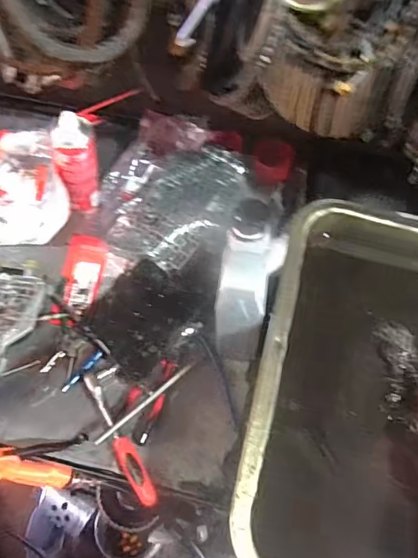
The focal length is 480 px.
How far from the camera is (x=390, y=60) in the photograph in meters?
0.486

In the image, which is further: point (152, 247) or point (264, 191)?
point (264, 191)

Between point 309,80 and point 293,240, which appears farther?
point 293,240

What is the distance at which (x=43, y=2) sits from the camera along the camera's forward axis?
629mm

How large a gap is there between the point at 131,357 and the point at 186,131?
402 millimetres

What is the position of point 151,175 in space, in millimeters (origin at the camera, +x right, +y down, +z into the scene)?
(-103, -181, 852)

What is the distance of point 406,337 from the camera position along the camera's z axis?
0.621 meters

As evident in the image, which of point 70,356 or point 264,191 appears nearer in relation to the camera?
point 70,356

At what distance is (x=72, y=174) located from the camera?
0.728 m

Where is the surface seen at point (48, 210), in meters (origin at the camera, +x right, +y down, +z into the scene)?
(-0.271, -0.114, 0.801)

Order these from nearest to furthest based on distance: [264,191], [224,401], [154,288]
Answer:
1. [224,401]
2. [154,288]
3. [264,191]

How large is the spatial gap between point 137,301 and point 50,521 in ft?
2.710

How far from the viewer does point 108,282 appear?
0.750 m

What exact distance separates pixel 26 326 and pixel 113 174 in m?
0.325

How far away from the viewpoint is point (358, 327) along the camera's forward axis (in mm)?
632

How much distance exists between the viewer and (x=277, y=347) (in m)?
0.555

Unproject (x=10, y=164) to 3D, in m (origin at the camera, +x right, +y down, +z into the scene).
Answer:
(-0.362, -0.206, 0.860)

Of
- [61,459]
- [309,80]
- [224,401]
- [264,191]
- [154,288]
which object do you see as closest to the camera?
[309,80]

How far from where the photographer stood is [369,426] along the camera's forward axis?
58.5 centimetres

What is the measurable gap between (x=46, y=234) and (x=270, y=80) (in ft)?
1.453

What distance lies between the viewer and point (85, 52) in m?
0.608

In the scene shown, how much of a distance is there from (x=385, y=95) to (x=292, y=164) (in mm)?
325

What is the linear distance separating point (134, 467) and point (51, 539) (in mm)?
835
